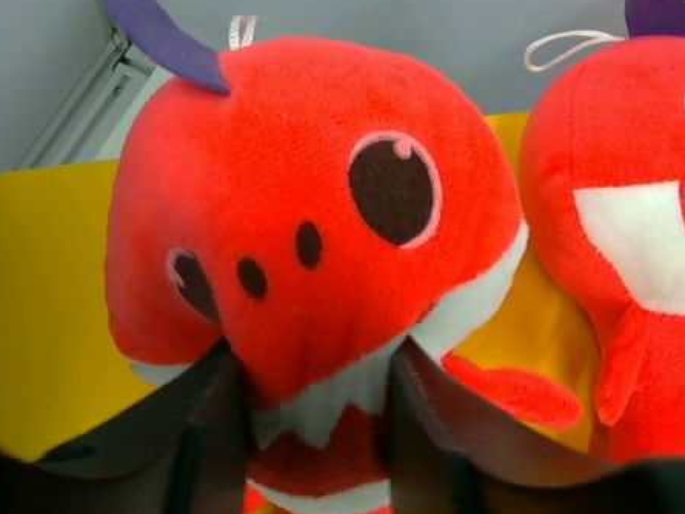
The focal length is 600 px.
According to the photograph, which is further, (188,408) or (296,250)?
(296,250)

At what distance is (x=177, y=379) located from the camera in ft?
0.340

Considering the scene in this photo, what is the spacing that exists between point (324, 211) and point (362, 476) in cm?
6.0

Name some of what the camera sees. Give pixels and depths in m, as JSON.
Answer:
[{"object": "yellow top board", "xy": [43, 308], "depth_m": 0.245}]

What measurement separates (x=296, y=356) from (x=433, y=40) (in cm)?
42.9

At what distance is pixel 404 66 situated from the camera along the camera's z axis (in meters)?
0.127

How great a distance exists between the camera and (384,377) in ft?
0.400

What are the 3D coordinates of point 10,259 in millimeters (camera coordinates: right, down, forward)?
(-142, 1, 248)

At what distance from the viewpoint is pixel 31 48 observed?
0.507m

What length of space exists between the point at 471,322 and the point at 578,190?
0.105m

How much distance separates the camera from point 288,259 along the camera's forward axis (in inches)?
4.42

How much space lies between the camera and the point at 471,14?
45.4 cm

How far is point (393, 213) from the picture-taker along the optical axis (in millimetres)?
116

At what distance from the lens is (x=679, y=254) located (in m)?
0.211

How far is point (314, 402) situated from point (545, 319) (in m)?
0.187

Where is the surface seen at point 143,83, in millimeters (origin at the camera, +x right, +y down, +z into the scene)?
(-203, -177, 604)

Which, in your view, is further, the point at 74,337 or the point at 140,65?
the point at 140,65
